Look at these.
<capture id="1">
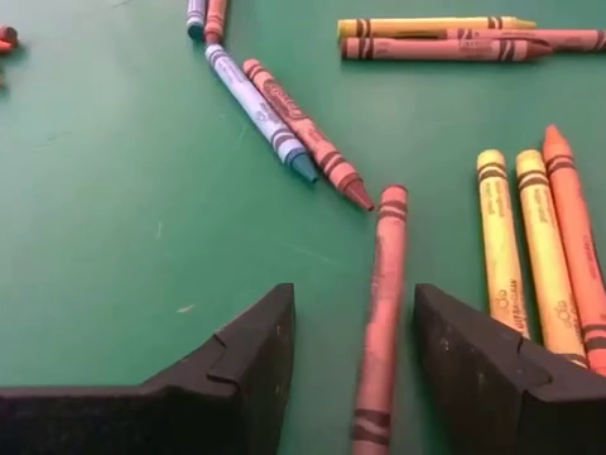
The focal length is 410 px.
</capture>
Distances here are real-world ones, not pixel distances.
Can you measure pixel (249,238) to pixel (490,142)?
0.094 m
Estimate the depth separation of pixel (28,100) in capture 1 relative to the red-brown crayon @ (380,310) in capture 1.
0.068 m
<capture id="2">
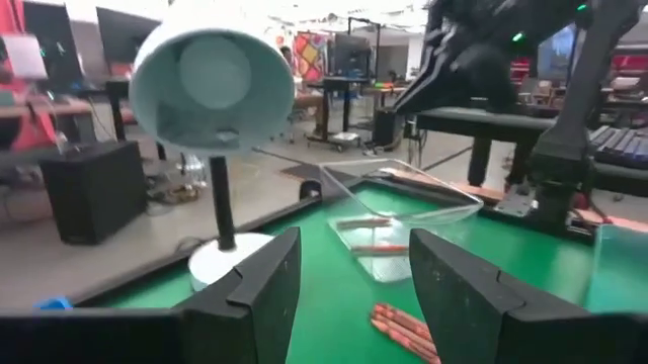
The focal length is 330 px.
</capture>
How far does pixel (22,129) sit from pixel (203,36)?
2.626 m
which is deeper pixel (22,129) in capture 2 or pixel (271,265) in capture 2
pixel (22,129) in capture 2
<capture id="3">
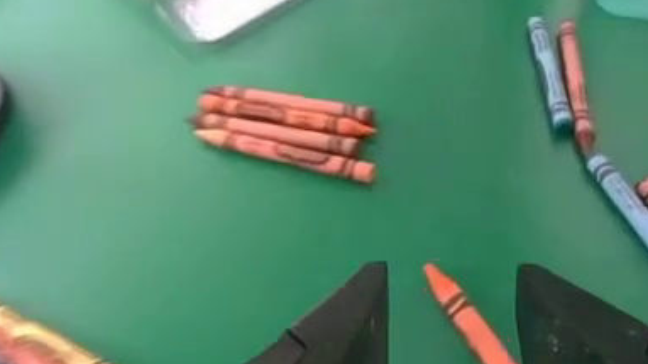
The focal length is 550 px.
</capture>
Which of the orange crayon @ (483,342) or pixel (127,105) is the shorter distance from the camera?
the orange crayon @ (483,342)
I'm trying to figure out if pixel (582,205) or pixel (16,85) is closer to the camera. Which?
pixel (582,205)
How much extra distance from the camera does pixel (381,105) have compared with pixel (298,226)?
0.035 m
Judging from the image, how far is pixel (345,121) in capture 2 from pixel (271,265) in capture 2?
4.545 m
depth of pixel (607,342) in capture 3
0.066 m
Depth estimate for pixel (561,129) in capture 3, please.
0.237 m
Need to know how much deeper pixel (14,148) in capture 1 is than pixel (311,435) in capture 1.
0.064 m
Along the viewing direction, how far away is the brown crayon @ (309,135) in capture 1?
0.144 m
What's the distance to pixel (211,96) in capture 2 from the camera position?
0.279 m
